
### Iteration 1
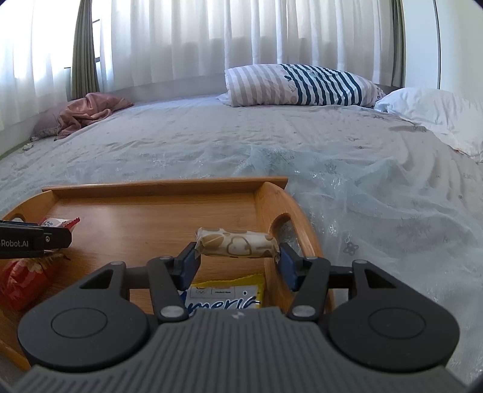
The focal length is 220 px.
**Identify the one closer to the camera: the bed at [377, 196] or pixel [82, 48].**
bed at [377, 196]

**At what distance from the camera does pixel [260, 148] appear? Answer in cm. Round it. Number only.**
33


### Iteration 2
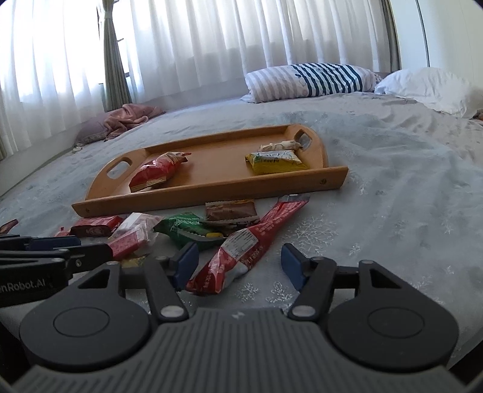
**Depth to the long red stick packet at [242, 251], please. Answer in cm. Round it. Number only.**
15

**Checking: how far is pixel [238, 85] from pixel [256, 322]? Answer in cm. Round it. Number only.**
174


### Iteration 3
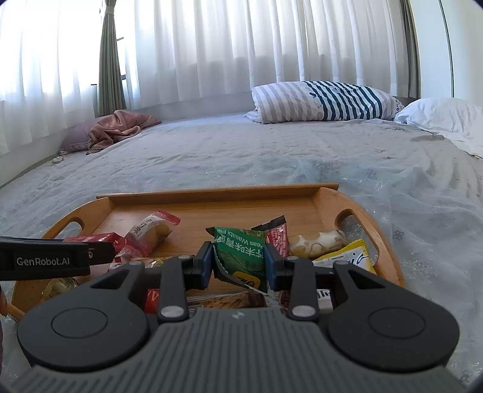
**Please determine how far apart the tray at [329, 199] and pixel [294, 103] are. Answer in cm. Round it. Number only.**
86

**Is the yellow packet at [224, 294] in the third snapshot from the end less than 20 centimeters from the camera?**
Yes

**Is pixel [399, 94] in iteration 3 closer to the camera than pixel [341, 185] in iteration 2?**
No

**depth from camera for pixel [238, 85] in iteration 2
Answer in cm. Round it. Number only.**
157

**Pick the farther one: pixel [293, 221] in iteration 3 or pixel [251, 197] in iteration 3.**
pixel [251, 197] in iteration 3

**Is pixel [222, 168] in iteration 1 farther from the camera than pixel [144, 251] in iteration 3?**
Yes

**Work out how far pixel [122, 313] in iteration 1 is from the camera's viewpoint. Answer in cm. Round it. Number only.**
5

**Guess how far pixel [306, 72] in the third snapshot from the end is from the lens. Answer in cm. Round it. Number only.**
104

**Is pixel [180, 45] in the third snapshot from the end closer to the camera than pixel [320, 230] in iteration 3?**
No

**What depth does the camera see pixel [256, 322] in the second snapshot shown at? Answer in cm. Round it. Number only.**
5

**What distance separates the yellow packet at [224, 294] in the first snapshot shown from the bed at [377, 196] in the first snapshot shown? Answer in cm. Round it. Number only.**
22

